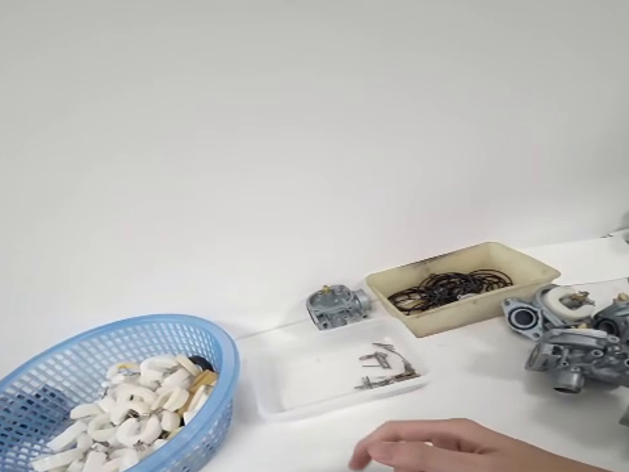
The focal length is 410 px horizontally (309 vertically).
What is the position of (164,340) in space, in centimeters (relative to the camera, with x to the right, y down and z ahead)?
(-17.6, 15.7, 44.2)

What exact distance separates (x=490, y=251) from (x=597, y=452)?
328 millimetres

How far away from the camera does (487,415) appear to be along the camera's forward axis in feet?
1.07

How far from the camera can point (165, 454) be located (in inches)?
9.57

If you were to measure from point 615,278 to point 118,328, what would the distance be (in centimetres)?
58.0

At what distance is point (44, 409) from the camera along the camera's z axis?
0.39 metres

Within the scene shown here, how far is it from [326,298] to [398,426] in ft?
0.83

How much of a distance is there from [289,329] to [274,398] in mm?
140

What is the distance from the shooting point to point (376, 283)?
516 millimetres

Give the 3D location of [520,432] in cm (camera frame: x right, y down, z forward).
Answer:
(17.1, 21.0, 30.9)

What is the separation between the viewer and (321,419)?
342mm

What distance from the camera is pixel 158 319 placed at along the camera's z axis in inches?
17.30

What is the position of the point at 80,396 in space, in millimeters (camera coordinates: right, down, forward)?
(-285, 250, 427)

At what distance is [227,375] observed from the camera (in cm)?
31.9

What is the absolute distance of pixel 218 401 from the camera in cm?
29.3

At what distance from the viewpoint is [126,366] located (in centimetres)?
44.9
